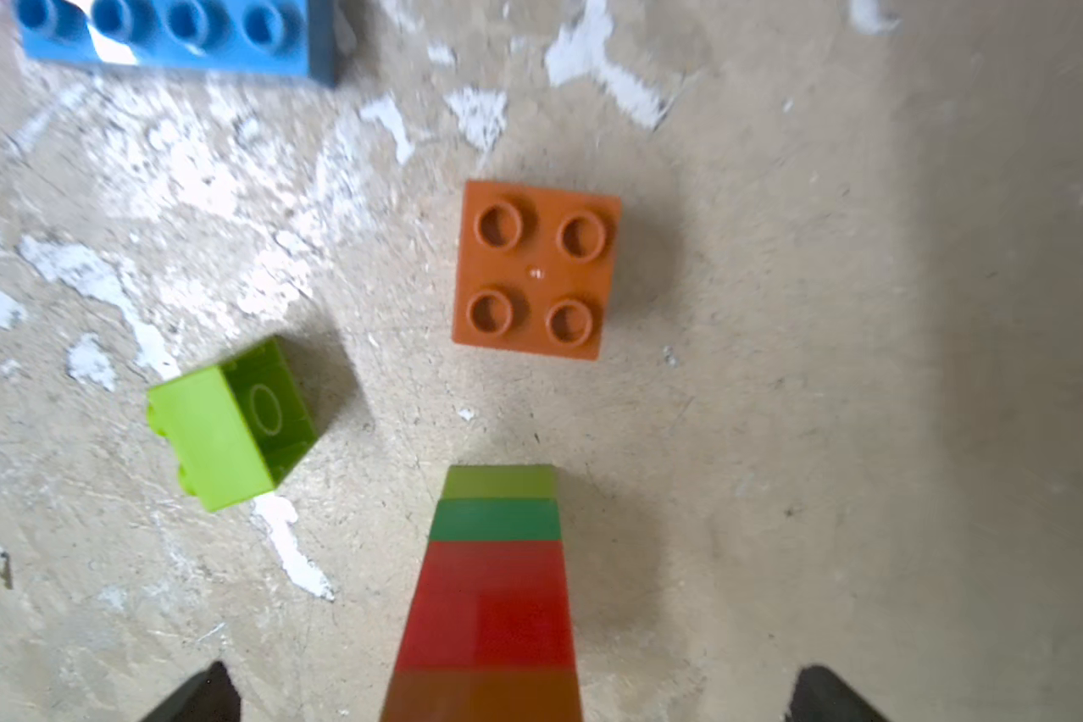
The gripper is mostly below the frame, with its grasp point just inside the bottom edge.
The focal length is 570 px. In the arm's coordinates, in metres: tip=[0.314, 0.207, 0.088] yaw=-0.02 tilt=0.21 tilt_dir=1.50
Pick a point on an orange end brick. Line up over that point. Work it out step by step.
Orange end brick: pixel (535, 236)
Where the gripper would land: (510, 704)
Offset right in the picture ≈ 0.005 m
Offset up in the picture ≈ 0.069 m
Picture right, in the arm's axes = (cos(yaw), sin(yaw)) = (cos(-0.02), sin(-0.02)) = (1.000, -0.020)
Picture up, in the arm's axes = (-sin(yaw), cos(yaw)) = (0.020, 1.000)
Move = offset right × picture right + offset up × picture up = 0.005 × (1.000, -0.020) + 0.069 × (0.020, 1.000) = (0.006, 0.069) m
Goal = tip + move = (0.314, 0.207) + (0.006, 0.069) = (0.320, 0.276) m
Length of the move = √(0.006² + 0.069²) = 0.069 m
Lined up before the move (within 0.02 m)? 0.069 ≥ 0.02, so no
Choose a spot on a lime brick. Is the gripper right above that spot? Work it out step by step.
Lime brick: pixel (473, 480)
Where the gripper would land: (510, 704)
Offset right in the picture ≈ -0.010 m
Offset up in the picture ≈ 0.007 m
Picture right, in the arm's axes = (cos(yaw), sin(yaw)) = (cos(-0.02), sin(-0.02)) = (1.000, -0.020)
Picture up, in the arm's axes = (-sin(yaw), cos(yaw)) = (0.020, 1.000)
Move = offset right × picture right + offset up × picture up = -0.010 × (1.000, -0.020) + 0.007 × (0.020, 1.000) = (-0.010, 0.007) m
Goal = tip + move = (0.314, 0.207) + (-0.010, 0.007) = (0.304, 0.214) m
Length of the move = √((-0.010)² + 0.007²) = 0.012 m
Lined up (within 0.02 m)? 0.012 < 0.02, so yes
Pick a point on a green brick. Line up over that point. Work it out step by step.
Green brick: pixel (230, 413)
Where the gripper would land: (510, 704)
Offset right in the picture ≈ -0.066 m
Offset up in the picture ≈ 0.031 m
Picture right, in the arm's axes = (cos(yaw), sin(yaw)) = (cos(-0.02), sin(-0.02)) = (1.000, -0.020)
Picture up, in the arm's axes = (-sin(yaw), cos(yaw)) = (0.020, 1.000)
Move = offset right × picture right + offset up × picture up = -0.066 × (1.000, -0.020) + 0.031 × (0.020, 1.000) = (-0.065, 0.032) m
Goal = tip + move = (0.314, 0.207) + (-0.065, 0.032) = (0.249, 0.239) m
Length of the move = √((-0.065)² + 0.032²) = 0.072 m
Lined up before the move (within 0.02 m)? 0.072 ≥ 0.02, so no
